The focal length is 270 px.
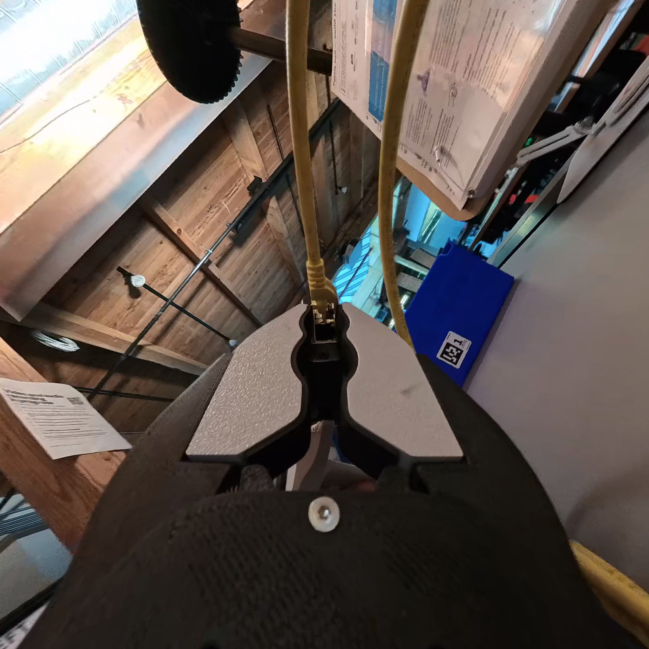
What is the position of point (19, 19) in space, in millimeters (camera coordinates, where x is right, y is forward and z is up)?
(-1199, 1070, 1199)

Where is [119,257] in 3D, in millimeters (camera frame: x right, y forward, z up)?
(-1969, 2620, 646)

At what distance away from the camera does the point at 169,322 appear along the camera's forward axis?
354.3 cm

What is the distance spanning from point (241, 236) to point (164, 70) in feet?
10.252

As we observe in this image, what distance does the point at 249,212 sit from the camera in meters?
3.230

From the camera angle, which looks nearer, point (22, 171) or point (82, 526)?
point (82, 526)

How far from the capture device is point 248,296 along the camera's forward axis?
4804 millimetres

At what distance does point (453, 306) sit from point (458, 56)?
0.289 metres

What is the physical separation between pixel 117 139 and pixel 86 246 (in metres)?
0.786

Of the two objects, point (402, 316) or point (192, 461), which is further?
point (402, 316)

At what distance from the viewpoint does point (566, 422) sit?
13.6 centimetres

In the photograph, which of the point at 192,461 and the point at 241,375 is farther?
the point at 241,375

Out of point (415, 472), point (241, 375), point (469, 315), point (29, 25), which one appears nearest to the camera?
point (415, 472)

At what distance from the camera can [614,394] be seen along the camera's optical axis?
0.118 m

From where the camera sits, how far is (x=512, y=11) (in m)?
0.250

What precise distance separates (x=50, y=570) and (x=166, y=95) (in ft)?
13.233

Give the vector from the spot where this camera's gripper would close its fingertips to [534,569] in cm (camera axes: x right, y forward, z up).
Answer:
(3.4, -10.0, -4.8)

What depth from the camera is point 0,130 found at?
4.287ft

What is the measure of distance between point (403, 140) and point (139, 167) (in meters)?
1.656

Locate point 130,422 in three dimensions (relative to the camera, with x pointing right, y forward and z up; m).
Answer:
(-2.679, 3.764, -1.357)

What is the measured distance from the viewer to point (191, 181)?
286.2cm

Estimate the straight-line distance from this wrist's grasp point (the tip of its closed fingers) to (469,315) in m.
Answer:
0.284

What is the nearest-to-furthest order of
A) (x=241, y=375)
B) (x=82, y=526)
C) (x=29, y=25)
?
(x=241, y=375)
(x=82, y=526)
(x=29, y=25)

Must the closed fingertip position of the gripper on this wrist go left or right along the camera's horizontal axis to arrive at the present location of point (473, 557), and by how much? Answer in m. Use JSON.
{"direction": "right", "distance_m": 0.024}

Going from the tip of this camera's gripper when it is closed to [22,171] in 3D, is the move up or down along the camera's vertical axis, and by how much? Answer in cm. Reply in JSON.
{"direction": "up", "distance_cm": 78.4}

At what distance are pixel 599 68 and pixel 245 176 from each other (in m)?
3.265

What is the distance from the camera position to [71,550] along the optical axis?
0.735m
